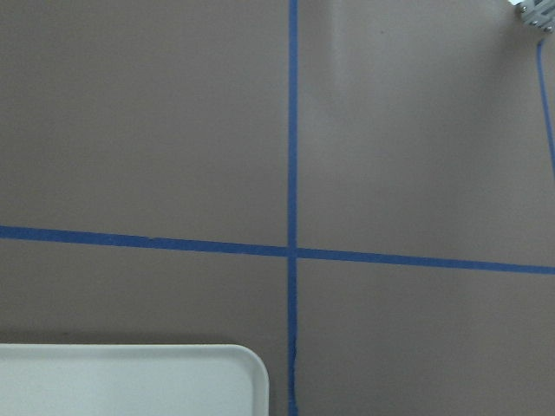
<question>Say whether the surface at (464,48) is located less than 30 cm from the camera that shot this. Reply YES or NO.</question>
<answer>NO</answer>
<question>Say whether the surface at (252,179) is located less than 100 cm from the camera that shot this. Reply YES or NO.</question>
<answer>YES</answer>
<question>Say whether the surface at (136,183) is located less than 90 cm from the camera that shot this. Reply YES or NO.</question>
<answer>YES</answer>
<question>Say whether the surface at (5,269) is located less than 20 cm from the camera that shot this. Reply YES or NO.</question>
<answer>NO</answer>
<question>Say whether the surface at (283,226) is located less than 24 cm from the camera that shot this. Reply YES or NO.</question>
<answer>NO</answer>
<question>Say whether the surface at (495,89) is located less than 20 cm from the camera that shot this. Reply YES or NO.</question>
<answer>NO</answer>
